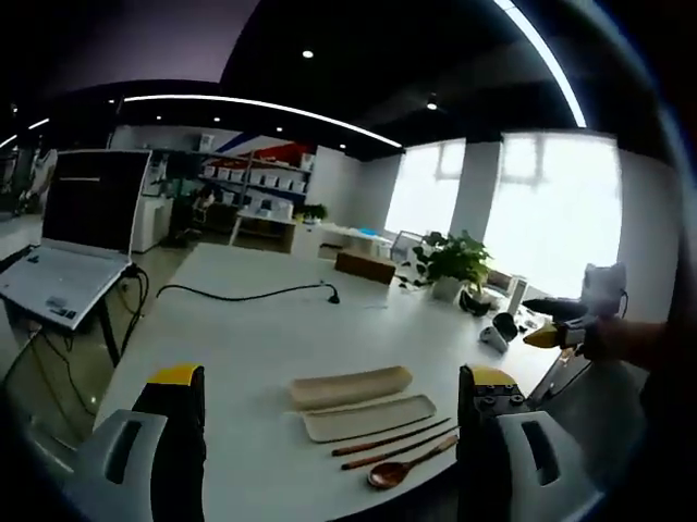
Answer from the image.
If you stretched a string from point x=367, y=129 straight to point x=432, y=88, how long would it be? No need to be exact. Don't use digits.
Two hundred twenty-seven centimetres
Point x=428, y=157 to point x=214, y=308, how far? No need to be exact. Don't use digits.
Four hundred seventy-eight centimetres
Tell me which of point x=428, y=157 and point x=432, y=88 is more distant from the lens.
Point x=428, y=157
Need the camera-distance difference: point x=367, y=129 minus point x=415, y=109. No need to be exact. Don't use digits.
One hundred thirty-five centimetres
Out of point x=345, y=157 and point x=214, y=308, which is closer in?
Point x=214, y=308
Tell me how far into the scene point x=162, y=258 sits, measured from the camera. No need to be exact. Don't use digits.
Two hundred eighty-six centimetres
